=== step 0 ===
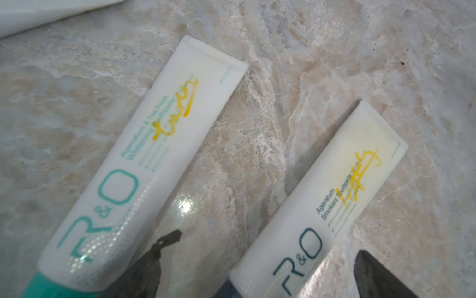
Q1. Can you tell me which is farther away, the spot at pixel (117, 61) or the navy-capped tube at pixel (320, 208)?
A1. spot at pixel (117, 61)

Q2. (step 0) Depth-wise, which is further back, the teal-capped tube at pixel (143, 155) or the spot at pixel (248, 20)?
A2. spot at pixel (248, 20)

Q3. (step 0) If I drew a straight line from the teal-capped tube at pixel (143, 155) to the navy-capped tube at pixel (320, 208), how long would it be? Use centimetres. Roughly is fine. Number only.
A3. 10

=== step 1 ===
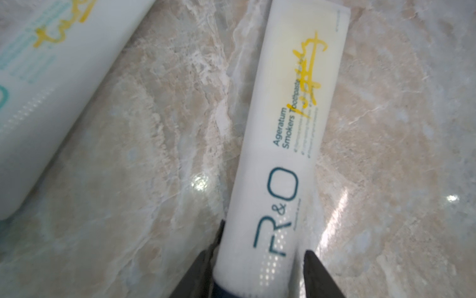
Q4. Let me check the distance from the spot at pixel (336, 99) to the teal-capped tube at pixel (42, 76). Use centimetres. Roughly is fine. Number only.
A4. 14

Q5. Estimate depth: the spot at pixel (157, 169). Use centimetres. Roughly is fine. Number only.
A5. 11

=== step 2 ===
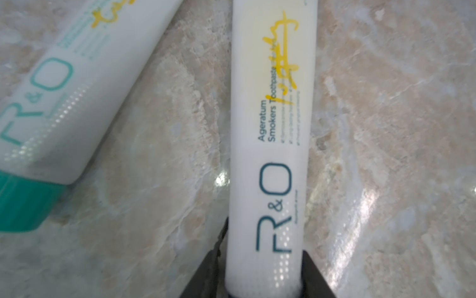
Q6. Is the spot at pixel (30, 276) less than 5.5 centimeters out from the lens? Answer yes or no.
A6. no

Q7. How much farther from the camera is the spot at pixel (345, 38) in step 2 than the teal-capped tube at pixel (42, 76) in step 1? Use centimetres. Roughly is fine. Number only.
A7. 2

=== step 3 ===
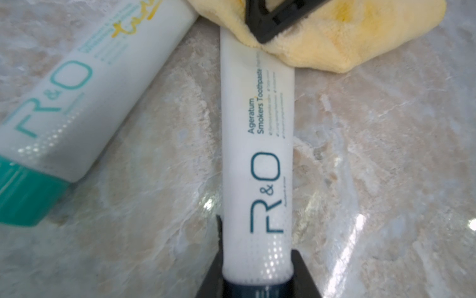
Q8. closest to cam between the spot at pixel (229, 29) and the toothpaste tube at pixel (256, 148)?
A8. toothpaste tube at pixel (256, 148)

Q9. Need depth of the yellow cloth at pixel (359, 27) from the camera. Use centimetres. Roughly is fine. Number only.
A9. 11

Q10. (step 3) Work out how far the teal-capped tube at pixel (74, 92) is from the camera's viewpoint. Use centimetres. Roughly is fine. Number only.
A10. 9

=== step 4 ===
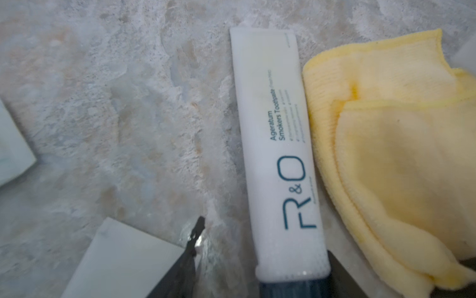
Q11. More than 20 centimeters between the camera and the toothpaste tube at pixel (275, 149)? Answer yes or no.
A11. no

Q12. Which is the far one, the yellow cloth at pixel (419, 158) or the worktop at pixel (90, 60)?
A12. worktop

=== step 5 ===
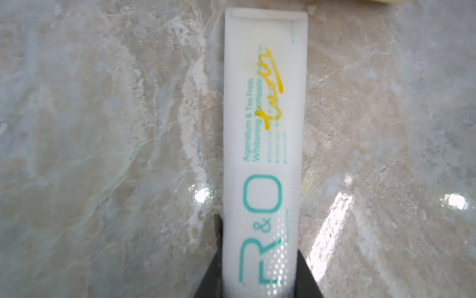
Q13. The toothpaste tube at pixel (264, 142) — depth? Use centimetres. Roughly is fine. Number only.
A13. 9

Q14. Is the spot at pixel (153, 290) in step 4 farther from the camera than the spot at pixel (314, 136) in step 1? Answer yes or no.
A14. no

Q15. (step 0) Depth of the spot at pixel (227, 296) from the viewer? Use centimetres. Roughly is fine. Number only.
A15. 10

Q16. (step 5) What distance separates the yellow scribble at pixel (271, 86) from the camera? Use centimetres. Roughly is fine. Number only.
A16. 10

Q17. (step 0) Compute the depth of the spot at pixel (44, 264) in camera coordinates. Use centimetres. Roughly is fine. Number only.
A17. 9

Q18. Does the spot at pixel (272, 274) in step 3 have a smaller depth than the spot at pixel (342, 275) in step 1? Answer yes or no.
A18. yes

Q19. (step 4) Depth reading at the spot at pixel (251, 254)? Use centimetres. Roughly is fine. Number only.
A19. 11

